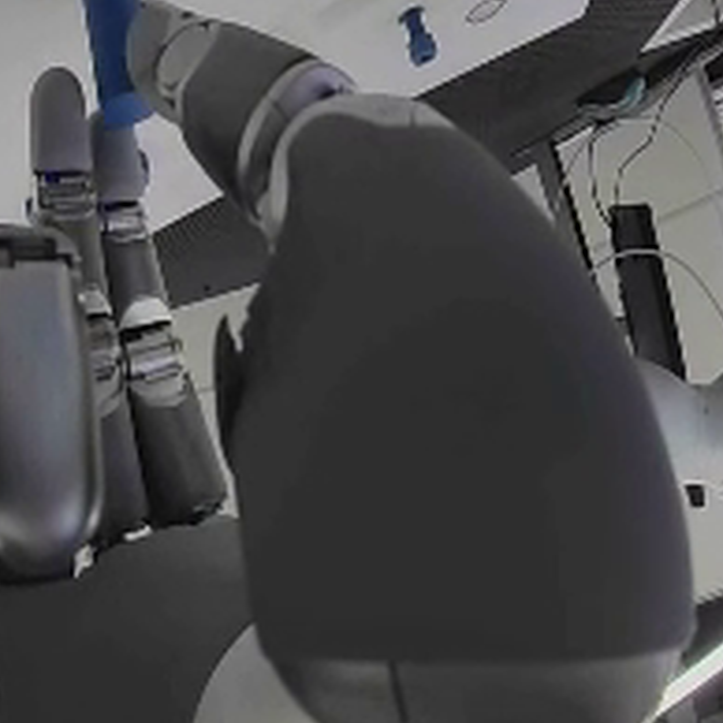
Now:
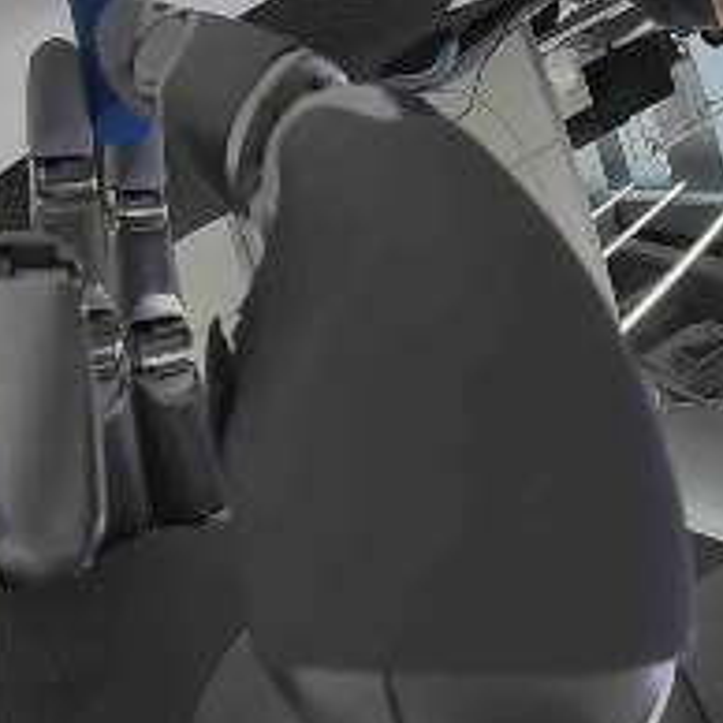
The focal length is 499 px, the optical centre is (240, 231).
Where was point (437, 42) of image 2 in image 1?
[627, 79]
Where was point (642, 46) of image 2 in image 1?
out of view
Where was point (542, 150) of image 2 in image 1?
[712, 197]
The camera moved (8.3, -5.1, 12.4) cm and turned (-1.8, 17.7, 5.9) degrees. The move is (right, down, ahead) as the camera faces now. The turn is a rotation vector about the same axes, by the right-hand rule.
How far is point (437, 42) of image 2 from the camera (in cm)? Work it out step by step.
Same point in image 1: (627, 79)
Lens distortion: too large to triangulate
Depth by eye ≈ 52.2 cm
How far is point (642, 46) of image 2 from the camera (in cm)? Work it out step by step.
Same point in image 1: out of view, so can't triangulate
Depth by eye ≈ 202.8 cm
